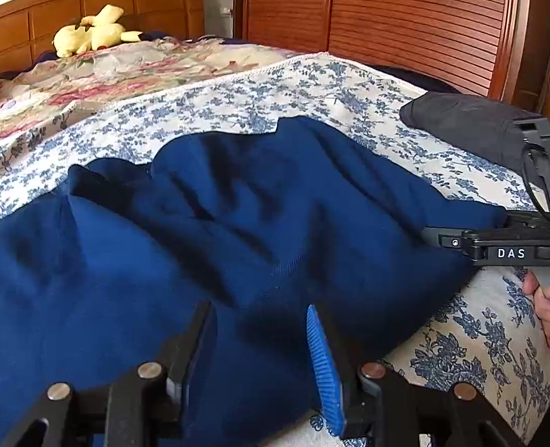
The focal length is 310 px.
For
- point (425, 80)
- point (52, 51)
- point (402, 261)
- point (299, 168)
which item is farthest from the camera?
point (52, 51)

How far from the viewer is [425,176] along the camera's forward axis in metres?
0.384

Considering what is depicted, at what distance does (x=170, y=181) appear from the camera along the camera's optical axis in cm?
31.6

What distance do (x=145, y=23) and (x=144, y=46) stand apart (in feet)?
1.201

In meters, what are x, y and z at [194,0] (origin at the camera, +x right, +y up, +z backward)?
(-0.481, 1.378, -1.507)

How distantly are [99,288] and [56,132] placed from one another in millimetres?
492

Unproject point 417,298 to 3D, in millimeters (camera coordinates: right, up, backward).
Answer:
(93, -48, -183)

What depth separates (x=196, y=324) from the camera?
0.094 metres

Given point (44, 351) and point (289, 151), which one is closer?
point (44, 351)

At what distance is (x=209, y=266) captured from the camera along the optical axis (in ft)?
0.667

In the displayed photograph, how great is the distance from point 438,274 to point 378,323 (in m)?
0.067

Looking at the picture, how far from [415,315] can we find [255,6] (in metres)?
1.652

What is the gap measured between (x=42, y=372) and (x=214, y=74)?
33.81 inches

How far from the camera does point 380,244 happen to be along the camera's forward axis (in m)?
0.229

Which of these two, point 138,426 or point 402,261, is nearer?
point 138,426

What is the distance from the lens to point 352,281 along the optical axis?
0.640ft

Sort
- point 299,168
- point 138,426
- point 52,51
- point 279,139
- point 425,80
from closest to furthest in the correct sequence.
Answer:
point 138,426 < point 299,168 < point 279,139 < point 425,80 < point 52,51

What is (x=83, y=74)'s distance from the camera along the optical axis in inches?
41.21

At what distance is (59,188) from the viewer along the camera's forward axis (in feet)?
0.969

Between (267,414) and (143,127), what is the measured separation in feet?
1.649

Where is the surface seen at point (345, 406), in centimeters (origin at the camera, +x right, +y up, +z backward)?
(1.8, -4.5, -6.6)

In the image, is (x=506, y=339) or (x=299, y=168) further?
(x=299, y=168)

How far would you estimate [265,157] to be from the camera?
361mm
